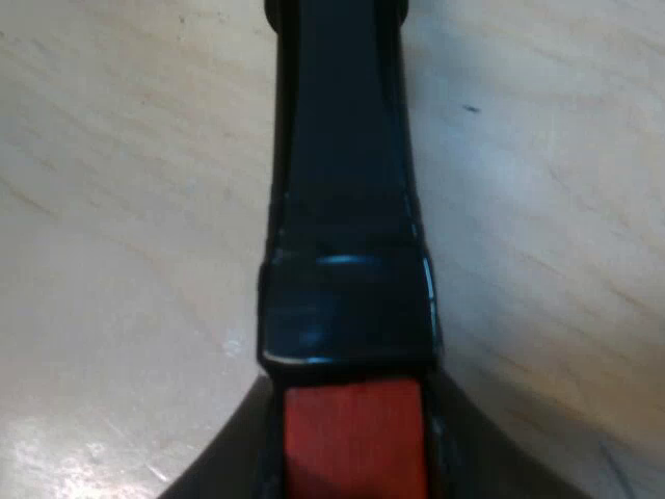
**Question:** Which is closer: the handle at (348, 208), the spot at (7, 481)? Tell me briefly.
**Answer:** The handle at (348, 208) is closer.

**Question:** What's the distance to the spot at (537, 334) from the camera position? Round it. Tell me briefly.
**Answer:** Estimated at 6in.

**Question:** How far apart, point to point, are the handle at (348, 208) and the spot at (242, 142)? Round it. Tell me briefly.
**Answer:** About 3in.

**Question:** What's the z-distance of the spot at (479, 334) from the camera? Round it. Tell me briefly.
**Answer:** Maybe 6in.

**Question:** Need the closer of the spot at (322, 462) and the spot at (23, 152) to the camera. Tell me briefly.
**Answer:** The spot at (322, 462), it seems.

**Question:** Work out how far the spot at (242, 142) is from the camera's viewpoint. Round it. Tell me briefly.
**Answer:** It's about 6in away.

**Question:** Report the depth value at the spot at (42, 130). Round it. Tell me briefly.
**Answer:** 6in or so.

